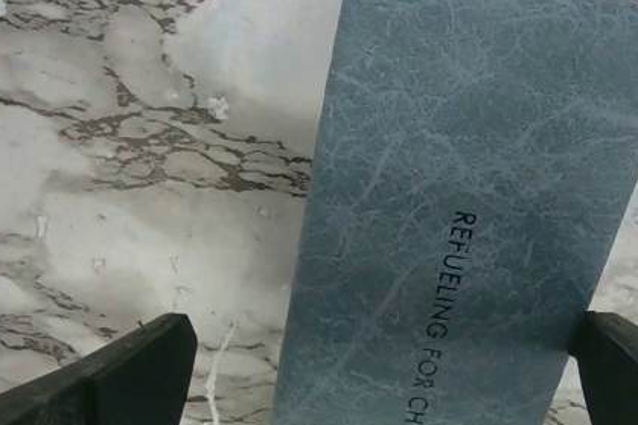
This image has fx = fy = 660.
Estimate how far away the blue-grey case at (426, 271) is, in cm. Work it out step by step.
True span ≈ 6.5 cm
Opposite edges: (299, 241), (586, 309)
Span in the image = √((586 - 299)² + (309 - 241)²) = 295 px
Depth = focal length × true span / span in the image = 660 × 6.5 / 295 = 14.5 cm
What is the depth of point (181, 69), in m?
0.157
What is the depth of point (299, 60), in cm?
15.7
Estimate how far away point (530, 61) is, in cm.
12.4
